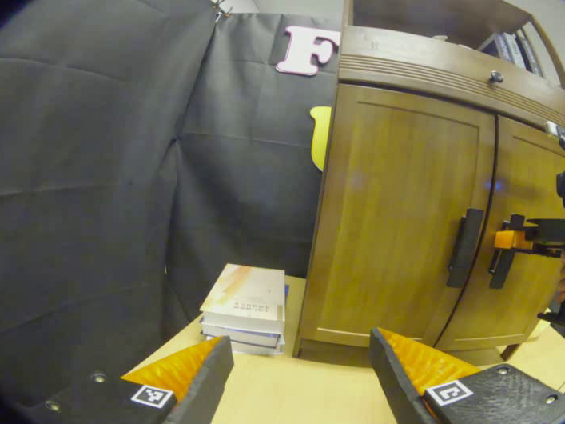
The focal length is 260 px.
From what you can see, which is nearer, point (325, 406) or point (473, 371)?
point (473, 371)

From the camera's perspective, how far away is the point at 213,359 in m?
0.105

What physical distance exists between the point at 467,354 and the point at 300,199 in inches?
27.36

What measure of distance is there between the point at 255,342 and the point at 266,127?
70.4 cm

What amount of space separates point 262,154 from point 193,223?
385mm

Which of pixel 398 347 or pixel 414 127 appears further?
pixel 414 127

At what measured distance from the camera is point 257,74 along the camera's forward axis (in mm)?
771

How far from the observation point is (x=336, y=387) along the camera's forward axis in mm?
375

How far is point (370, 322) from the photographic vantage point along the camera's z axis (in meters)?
0.392

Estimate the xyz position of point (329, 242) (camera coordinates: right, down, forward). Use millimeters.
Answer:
(72, 52, 383)

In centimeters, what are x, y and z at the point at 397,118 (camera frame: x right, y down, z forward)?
(16.6, -15.6, 32.2)

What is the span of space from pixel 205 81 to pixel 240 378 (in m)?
1.013

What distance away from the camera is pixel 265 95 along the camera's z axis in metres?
0.783

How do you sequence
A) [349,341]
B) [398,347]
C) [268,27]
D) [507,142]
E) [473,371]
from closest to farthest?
[473,371] → [398,347] → [507,142] → [349,341] → [268,27]

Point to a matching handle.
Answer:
(503, 258)

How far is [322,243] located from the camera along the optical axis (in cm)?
38.6

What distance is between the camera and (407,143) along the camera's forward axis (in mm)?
327

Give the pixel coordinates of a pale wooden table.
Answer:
(299, 410)

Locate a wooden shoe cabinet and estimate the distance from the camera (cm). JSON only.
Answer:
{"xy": [425, 218], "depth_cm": 34.1}

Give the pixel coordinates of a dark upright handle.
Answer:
(463,247)

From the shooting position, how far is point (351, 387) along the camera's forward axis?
0.374 m
